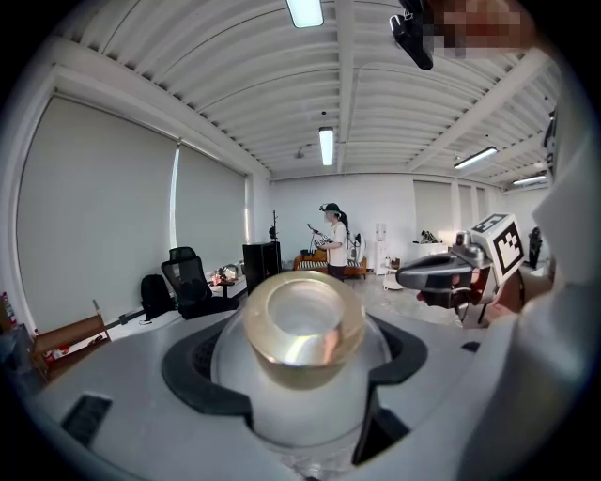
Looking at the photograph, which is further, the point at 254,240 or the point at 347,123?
the point at 254,240

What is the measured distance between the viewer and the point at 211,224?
89.34 inches

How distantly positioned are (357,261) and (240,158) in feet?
9.83

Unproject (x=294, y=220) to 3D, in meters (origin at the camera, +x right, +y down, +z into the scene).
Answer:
(-0.183, -0.634, 4.215)

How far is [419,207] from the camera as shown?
3.51 metres

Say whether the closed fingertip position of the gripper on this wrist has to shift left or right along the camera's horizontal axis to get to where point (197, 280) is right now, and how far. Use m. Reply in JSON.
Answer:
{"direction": "left", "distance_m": 1.323}

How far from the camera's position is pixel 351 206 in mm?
3858

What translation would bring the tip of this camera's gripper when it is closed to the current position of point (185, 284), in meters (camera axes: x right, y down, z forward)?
(-1.391, 0.461, 1.294)

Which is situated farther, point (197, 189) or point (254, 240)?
point (254, 240)

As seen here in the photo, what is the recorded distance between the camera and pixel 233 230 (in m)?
2.87

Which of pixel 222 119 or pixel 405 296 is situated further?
pixel 405 296

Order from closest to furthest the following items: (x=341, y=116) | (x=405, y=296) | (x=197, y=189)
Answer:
(x=341, y=116), (x=197, y=189), (x=405, y=296)

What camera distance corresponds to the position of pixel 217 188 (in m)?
2.38

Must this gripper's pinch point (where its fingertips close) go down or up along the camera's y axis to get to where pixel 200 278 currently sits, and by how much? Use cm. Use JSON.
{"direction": "down", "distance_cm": 43.2}

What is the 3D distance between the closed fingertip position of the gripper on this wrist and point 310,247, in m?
4.09

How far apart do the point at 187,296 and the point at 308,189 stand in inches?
150.27

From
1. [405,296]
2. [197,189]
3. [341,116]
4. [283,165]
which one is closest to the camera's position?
[341,116]

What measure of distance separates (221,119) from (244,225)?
2.24 meters

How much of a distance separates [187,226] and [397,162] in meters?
5.00

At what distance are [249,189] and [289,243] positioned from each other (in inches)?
76.21

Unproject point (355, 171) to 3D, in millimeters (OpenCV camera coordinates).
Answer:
(1553, -1986, 3650)

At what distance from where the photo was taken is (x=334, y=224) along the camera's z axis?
200.9cm

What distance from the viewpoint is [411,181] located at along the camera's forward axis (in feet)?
11.31

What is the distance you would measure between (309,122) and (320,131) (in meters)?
0.57

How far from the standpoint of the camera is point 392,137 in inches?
86.31

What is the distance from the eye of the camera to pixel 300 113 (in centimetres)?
173.6

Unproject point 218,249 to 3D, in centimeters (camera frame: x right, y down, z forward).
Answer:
(-152.5, 14.8, 243.0)
